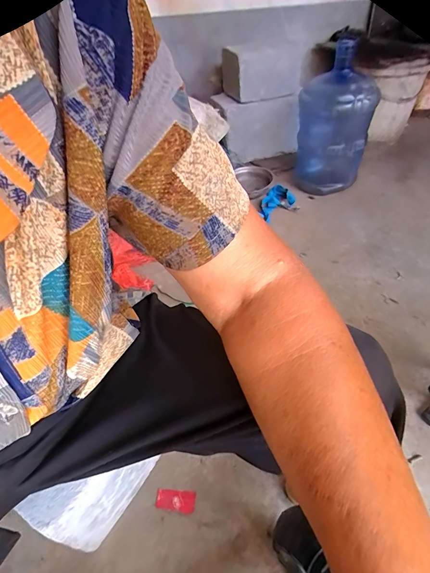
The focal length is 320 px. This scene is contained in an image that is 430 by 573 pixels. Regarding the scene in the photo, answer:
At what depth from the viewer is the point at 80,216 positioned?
0.183 meters

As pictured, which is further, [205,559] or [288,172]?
[288,172]

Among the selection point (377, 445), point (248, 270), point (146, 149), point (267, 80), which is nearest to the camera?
point (377, 445)

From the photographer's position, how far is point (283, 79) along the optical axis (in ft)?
3.840

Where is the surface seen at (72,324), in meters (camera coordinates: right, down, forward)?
(-0.097, 0.026, 0.220)

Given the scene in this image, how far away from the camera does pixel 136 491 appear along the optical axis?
1.803 feet

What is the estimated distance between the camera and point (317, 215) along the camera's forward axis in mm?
1154

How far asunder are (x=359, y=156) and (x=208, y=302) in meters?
1.107

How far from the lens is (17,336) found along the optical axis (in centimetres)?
19.3

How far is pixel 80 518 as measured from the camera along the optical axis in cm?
41.8

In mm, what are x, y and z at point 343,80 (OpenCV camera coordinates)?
(359, -577, 902)

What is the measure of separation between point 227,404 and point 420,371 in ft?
2.044

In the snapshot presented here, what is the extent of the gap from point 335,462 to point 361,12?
1814 millimetres

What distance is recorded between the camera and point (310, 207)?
117.0 cm

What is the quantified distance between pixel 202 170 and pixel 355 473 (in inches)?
6.63

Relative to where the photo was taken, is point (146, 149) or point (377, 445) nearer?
point (377, 445)

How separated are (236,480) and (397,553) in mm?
514

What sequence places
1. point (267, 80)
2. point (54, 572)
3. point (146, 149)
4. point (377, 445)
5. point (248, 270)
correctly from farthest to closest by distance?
point (267, 80) > point (54, 572) > point (248, 270) > point (146, 149) > point (377, 445)

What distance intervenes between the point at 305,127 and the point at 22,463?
1121mm

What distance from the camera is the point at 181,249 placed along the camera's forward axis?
19.5 centimetres

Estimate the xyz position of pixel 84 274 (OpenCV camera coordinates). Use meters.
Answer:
(-0.082, -0.007, 0.204)

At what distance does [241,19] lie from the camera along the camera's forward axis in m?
1.279

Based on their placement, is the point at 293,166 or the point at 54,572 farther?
the point at 293,166
